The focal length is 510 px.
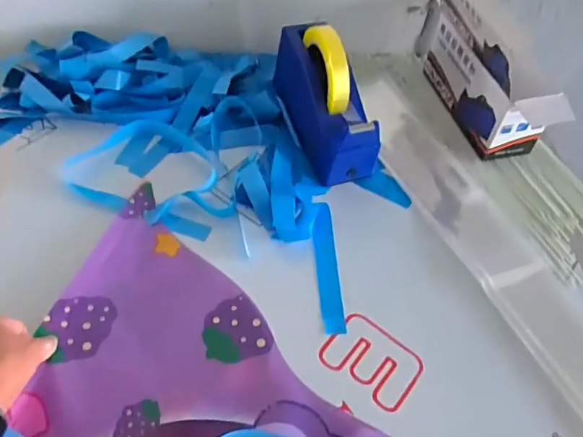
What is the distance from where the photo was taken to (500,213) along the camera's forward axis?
0.641 metres

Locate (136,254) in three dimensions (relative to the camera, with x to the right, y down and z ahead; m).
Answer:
(-0.171, 0.040, 0.562)

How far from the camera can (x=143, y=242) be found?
1.882 feet

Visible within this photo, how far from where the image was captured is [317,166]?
64.7 centimetres

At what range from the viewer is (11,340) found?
0.412 m

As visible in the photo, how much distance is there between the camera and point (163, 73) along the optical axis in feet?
2.317

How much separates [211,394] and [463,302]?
0.932 ft

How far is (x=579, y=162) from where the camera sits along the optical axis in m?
1.105

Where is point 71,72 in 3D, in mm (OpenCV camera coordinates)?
(-295, -196, 686)

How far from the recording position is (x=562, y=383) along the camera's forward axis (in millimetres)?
496

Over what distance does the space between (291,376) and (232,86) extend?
40.4 centimetres

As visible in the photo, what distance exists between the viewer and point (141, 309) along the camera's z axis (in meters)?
0.524

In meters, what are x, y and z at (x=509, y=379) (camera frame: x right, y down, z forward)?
(0.213, 0.158, 0.500)

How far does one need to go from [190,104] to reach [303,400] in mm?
418

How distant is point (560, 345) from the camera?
530 mm

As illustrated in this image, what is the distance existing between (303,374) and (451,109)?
45.3 cm

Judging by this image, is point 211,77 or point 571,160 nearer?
point 211,77

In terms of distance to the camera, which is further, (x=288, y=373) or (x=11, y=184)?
(x=11, y=184)

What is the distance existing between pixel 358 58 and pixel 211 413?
0.596 m

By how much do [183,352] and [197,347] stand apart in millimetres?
14

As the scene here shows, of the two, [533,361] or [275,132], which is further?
[275,132]

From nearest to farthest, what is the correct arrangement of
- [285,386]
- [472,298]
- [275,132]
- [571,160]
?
[285,386] < [472,298] < [275,132] < [571,160]

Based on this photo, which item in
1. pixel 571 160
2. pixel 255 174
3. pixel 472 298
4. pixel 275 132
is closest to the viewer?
pixel 472 298
